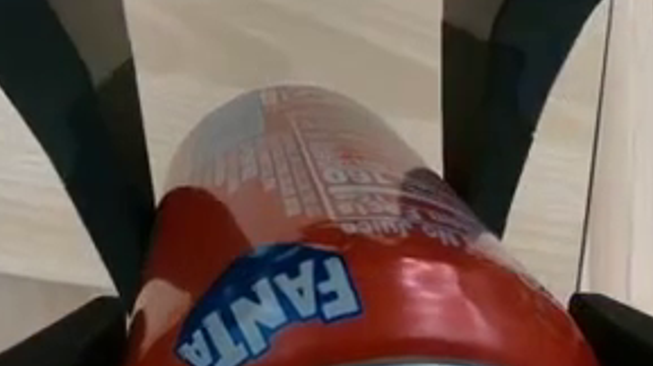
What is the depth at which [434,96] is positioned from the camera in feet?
1.114

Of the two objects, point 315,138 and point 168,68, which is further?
point 168,68

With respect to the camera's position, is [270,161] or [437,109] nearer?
[270,161]

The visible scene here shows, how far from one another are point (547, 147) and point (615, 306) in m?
0.253

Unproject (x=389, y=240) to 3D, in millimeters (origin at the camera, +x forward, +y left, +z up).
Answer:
(81, -7, -6)

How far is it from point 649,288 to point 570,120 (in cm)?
11.3

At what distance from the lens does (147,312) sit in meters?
0.091

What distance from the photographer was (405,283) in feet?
0.250

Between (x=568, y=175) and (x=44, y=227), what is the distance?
23.6cm

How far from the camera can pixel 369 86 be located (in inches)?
13.16

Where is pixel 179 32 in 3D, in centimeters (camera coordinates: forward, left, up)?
(32.3, 6.5, 6.6)

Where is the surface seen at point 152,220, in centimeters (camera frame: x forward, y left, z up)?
(14.3, 3.4, -0.7)

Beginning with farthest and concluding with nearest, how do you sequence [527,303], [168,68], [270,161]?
[168,68]
[270,161]
[527,303]

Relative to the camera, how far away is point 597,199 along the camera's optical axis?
39.5 cm

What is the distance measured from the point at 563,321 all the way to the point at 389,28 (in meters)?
0.269

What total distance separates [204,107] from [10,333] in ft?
0.466

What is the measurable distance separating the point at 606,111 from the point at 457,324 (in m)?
0.358

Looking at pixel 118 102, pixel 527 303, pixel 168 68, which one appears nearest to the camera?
pixel 527 303

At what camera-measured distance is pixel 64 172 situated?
13.2cm

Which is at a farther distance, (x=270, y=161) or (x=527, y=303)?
(x=270, y=161)

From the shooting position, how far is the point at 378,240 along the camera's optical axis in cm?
8.1

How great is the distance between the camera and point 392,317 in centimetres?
7.3

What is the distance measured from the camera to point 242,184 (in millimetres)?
103
